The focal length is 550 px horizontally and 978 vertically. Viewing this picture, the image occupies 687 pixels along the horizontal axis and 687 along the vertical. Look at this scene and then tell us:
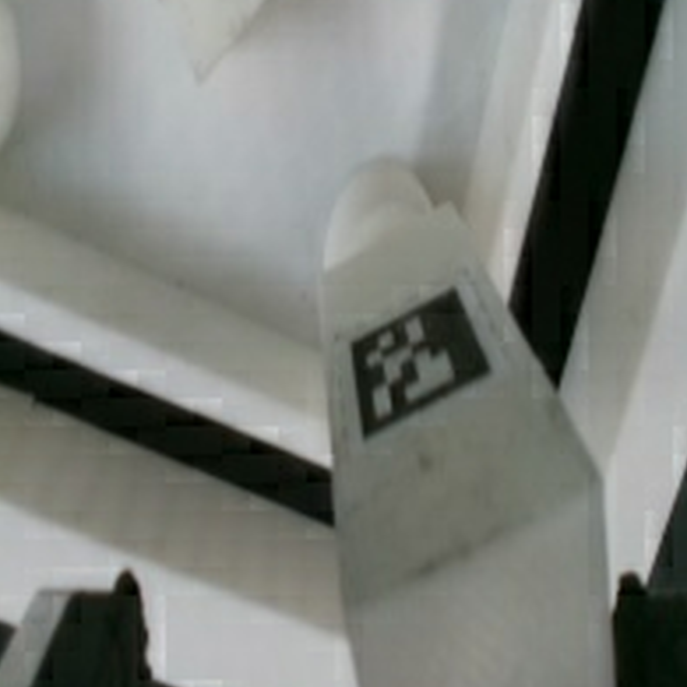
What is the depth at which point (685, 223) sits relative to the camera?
0.436 feet

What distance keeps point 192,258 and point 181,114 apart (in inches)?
0.87

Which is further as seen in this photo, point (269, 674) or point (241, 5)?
point (269, 674)

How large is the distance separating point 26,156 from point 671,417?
171mm

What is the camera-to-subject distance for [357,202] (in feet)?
0.473

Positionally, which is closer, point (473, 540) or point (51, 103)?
point (473, 540)

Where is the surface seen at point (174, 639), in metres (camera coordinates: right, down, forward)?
(-0.044, 0.044, 0.147)

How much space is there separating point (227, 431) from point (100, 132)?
0.188 feet

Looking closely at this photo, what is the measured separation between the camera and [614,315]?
0.495 feet

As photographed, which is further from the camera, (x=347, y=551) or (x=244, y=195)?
(x=244, y=195)

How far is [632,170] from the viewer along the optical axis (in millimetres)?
152

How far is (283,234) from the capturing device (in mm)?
153

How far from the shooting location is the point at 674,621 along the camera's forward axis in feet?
0.242

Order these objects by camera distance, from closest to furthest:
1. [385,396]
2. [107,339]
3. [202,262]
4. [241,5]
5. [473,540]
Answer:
1. [473,540]
2. [385,396]
3. [241,5]
4. [107,339]
5. [202,262]

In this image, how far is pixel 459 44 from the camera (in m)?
0.146

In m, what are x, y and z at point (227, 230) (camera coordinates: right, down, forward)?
(-0.032, -0.017, 0.152)

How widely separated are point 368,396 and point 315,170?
0.074m

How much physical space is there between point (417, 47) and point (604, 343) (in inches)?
2.70

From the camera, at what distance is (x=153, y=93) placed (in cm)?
14.4

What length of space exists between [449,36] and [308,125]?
3.9 centimetres

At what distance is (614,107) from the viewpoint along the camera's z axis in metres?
0.153

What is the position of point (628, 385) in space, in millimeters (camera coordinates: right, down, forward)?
(72, 6, 142)

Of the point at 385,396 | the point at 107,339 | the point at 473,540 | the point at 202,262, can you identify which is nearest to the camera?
the point at 473,540
